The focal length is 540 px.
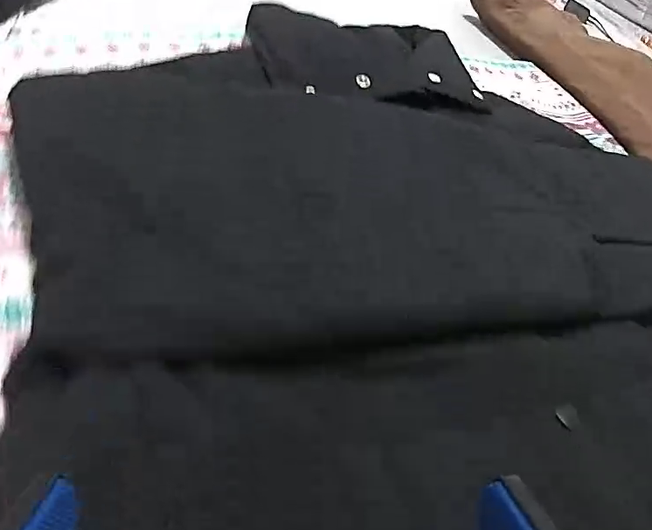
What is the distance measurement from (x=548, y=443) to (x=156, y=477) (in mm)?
210

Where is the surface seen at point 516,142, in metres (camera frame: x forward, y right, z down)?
(0.423, 0.159, -0.105)

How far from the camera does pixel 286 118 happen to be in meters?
0.326

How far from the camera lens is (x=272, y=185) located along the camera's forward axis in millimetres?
283

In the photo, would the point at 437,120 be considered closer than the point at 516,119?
Yes

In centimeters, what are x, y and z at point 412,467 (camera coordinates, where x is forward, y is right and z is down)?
(22.9, 4.1, 9.0)

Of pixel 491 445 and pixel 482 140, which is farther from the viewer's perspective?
pixel 482 140

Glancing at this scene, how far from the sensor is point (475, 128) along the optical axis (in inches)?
16.09

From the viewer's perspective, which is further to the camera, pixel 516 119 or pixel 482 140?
pixel 516 119

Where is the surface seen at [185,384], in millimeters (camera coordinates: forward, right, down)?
(214, -58, 49)

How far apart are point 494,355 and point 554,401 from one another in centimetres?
4.9

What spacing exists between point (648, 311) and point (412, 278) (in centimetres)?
23.3

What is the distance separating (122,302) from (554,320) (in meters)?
0.255

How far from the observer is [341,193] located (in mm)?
292

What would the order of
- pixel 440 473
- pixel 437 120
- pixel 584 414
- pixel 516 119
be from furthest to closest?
1. pixel 516 119
2. pixel 437 120
3. pixel 584 414
4. pixel 440 473

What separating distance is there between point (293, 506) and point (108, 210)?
0.164 metres

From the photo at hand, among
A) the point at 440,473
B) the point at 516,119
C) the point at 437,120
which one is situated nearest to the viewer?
the point at 440,473

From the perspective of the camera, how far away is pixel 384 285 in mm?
260

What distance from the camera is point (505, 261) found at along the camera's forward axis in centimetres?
30.9

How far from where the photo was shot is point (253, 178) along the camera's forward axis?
0.284 meters

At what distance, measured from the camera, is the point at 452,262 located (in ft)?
0.944

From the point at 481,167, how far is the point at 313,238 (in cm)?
17.1

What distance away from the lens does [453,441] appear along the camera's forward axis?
0.811 ft
